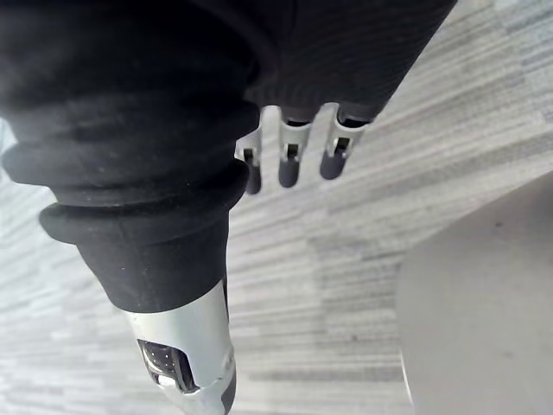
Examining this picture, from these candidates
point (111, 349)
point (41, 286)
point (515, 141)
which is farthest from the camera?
point (41, 286)

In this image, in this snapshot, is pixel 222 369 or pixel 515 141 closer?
pixel 222 369

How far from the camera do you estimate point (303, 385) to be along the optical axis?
2.062 ft

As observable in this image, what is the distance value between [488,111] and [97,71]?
659 mm

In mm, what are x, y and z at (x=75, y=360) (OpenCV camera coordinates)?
(-803, 595, 1088)

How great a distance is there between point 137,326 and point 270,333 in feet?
2.23

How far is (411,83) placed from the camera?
56.2 centimetres

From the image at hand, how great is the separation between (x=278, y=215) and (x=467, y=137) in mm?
432

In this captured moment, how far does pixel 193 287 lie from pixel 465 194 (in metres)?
0.60

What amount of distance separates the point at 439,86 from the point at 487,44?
0.11 meters

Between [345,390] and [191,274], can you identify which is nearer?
[191,274]

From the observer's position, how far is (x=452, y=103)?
524 millimetres

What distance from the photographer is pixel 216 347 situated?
0.228 feet

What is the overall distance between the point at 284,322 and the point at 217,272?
0.65m

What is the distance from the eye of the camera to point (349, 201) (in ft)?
2.00

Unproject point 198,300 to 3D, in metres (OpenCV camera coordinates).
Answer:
(-0.017, 0.020, 0.062)

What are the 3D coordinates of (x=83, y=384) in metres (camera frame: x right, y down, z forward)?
(-0.746, 0.669, 1.050)

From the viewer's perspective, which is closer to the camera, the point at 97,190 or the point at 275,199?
the point at 97,190

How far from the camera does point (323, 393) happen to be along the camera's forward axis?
604 millimetres

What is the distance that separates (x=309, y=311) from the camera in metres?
0.64

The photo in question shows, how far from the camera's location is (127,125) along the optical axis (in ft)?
0.14

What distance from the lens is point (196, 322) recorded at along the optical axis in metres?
0.06

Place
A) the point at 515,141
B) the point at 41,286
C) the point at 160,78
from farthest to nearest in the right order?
1. the point at 41,286
2. the point at 515,141
3. the point at 160,78
